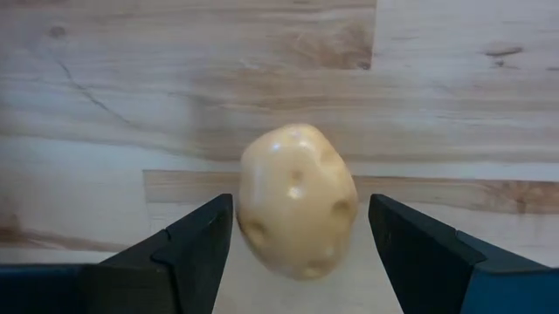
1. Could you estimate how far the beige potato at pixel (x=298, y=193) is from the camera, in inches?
4.0 in
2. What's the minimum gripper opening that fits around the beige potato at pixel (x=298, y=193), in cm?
4.5 cm
